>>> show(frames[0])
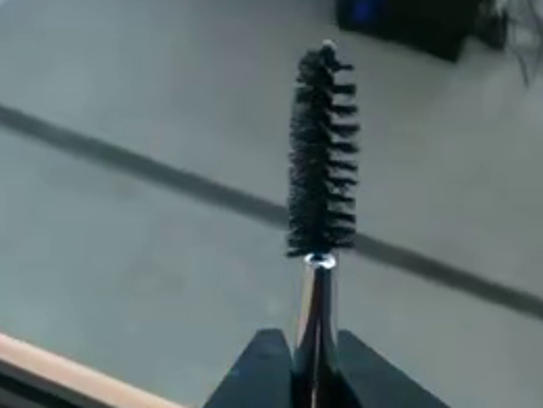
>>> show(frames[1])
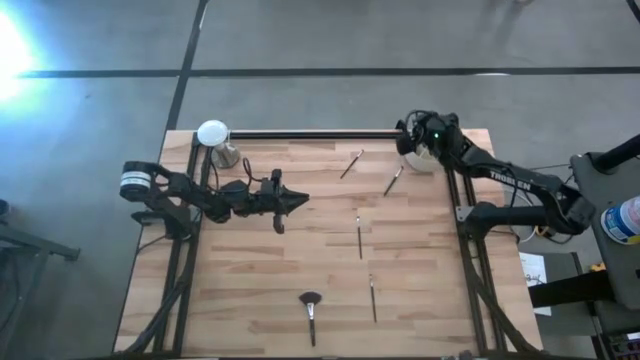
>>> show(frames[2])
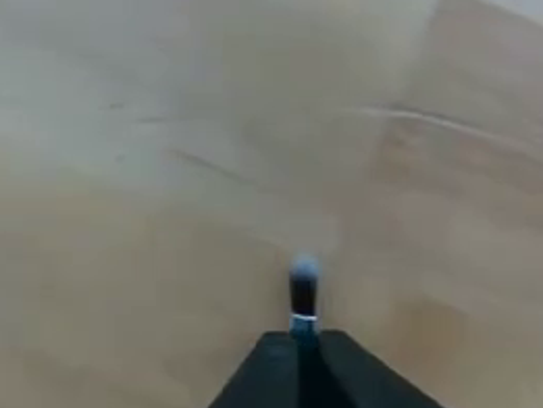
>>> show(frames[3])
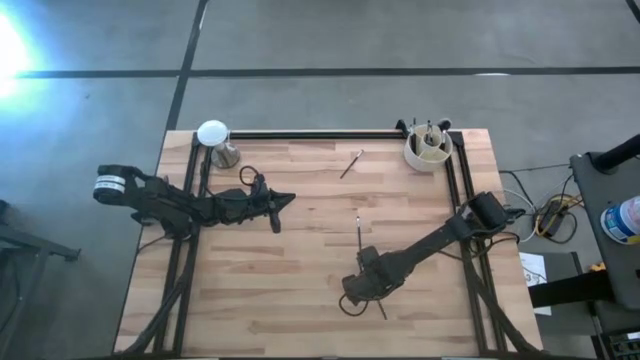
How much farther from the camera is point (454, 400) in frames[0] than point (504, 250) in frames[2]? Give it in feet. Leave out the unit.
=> 4.2
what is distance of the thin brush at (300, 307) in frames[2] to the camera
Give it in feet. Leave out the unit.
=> 0.3
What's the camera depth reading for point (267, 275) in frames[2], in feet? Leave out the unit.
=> 0.3
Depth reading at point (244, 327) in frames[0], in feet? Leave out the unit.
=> 4.7
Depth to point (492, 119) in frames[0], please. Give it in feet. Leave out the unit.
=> 7.3
